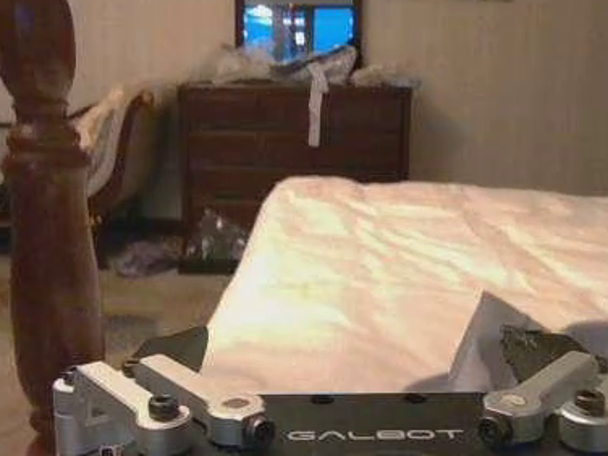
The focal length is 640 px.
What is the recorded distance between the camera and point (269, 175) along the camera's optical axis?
327.1cm

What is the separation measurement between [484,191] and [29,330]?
129.1 cm

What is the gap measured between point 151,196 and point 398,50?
5.528ft

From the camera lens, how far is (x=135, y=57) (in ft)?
12.03

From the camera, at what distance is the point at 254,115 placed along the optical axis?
321.2 centimetres

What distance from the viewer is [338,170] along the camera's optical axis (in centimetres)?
324.3

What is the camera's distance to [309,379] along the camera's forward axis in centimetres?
63.2

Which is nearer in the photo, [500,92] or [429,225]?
[429,225]

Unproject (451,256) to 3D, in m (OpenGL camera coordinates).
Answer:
(0.249, -0.046, -1.070)

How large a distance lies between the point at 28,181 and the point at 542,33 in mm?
3507

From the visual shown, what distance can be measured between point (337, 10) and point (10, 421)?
2663 mm

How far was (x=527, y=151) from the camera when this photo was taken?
3.72 m

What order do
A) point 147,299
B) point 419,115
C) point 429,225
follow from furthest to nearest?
point 419,115 → point 147,299 → point 429,225

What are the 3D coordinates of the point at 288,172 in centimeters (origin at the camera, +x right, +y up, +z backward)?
(-7.7, 28.9, -325.5)

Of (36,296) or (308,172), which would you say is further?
(308,172)

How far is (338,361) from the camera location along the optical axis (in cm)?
67.3

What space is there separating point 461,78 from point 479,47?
200 mm

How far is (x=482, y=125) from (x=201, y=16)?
1750 millimetres

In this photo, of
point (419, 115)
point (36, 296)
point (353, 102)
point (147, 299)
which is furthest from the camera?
point (419, 115)

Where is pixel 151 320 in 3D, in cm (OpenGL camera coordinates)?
(-58.9, -35.6, -250.2)

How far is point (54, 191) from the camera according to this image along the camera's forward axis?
2.234 feet

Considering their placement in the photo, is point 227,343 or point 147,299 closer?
point 227,343

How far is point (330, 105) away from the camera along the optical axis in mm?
3191
